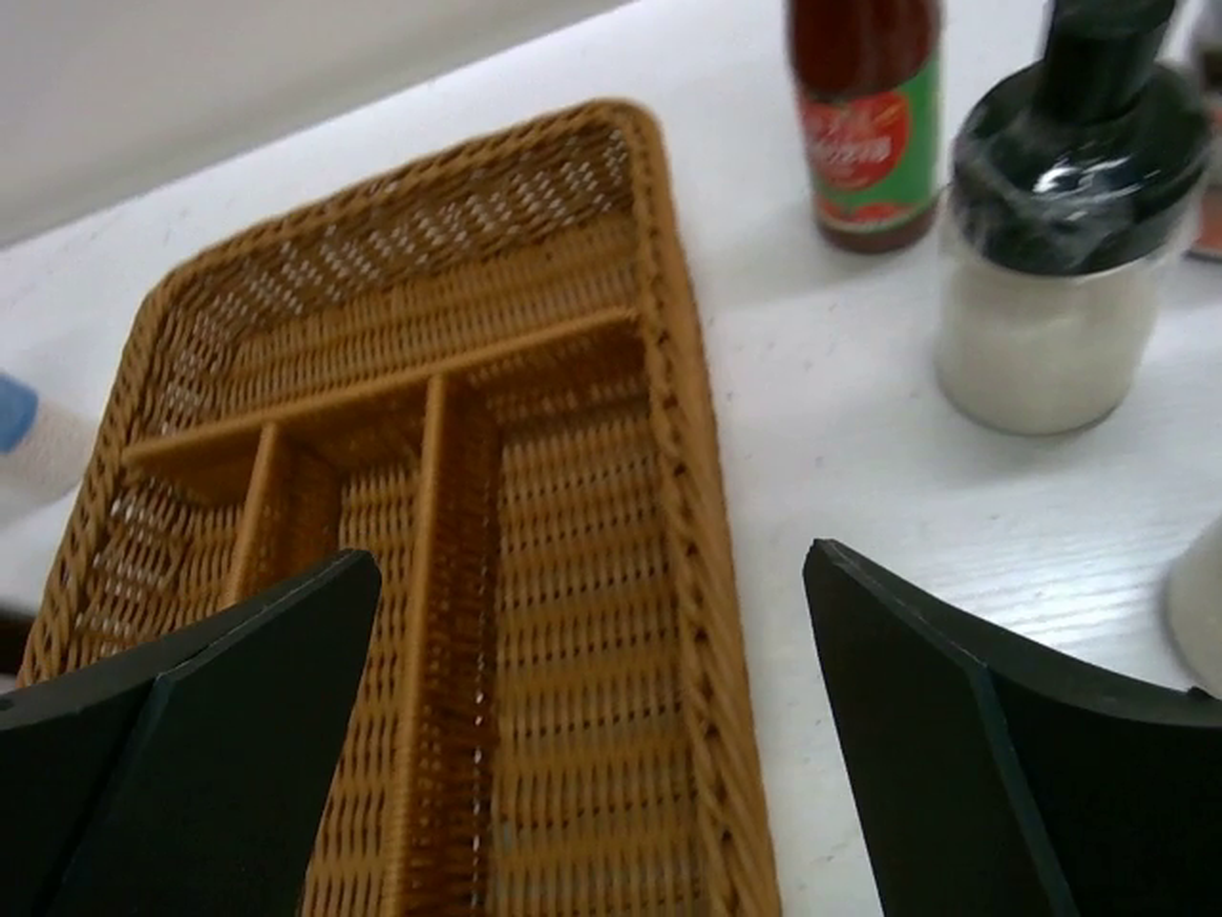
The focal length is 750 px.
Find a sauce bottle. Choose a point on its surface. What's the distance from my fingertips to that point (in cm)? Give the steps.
Where the fingertips would meet: pixel (589, 562), depth ≈ 14.9 cm
Sauce bottle: pixel (863, 56), depth ≈ 24.2 cm
Forward = object depth − fingertip depth = 24.2 − 14.9 = 9.3 cm
Right of the fingertips ≈ 8.6 cm
Down from the fingertips ≈ -15.2 cm
Straight-line distance = √(forward² + right² + down²) = √(9.3² + 8.6² + (-15.2)²) = 19.8 cm
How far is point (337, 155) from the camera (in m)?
0.52
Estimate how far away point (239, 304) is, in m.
0.42
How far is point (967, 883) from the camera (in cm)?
8.1
